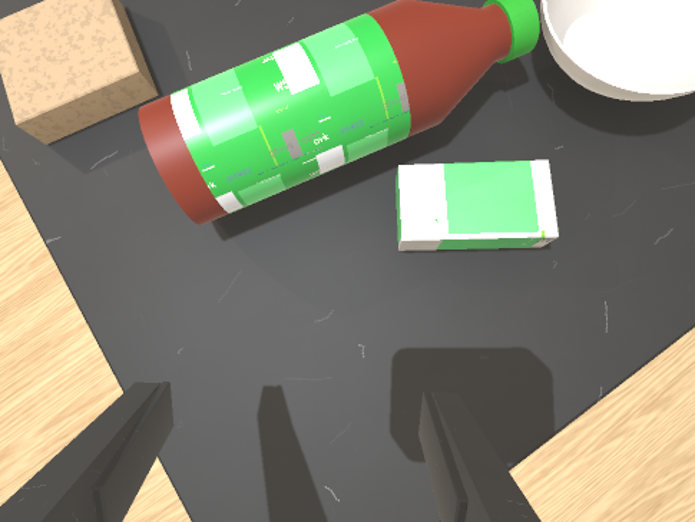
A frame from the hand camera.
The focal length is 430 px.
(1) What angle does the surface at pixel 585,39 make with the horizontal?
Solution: 0 degrees.
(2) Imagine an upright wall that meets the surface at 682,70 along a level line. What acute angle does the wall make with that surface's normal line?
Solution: 48 degrees.
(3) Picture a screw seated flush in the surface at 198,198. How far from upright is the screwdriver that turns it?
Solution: 63 degrees.
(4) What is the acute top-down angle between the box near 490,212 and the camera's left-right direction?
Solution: 1 degree.
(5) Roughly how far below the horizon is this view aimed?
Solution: 78 degrees.
